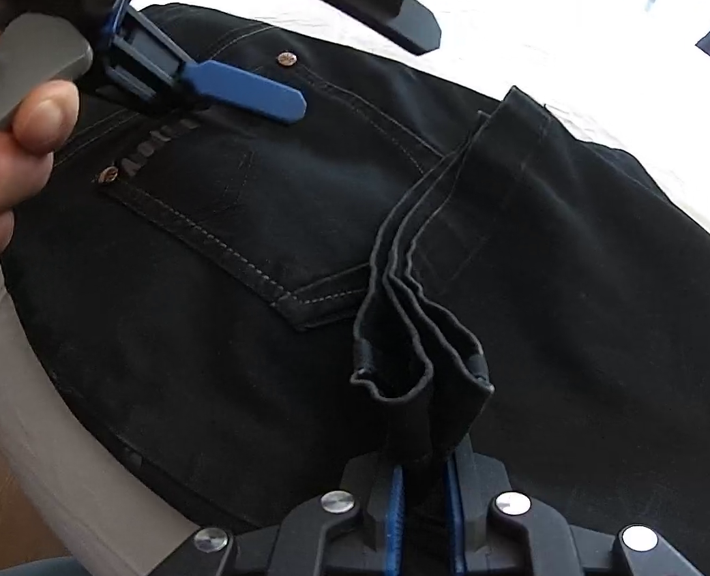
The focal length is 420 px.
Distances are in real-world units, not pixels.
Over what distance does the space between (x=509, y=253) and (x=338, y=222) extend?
76mm

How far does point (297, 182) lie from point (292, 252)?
39mm

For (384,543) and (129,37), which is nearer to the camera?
(384,543)

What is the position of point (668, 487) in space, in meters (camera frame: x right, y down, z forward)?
(0.124, 0.081, 0.119)

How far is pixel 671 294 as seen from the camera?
0.162m

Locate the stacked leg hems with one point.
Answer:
(424, 333)

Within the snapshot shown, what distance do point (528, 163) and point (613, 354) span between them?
0.099 m

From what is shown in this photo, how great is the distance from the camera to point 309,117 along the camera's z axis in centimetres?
21.6

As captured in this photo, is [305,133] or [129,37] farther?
[305,133]

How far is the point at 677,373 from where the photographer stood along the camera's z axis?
144mm

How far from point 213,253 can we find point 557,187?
162 mm

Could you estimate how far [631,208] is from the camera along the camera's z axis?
0.584ft

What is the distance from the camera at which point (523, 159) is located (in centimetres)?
18.3

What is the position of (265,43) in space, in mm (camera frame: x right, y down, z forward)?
(-68, -169, 251)

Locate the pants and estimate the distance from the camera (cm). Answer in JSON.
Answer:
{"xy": [629, 320], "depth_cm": 15.6}

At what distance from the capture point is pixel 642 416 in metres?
0.135

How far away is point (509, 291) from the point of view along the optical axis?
0.549 feet

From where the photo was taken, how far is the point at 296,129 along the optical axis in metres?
0.213

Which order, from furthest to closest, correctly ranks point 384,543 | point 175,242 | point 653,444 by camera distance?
point 175,242 > point 653,444 > point 384,543
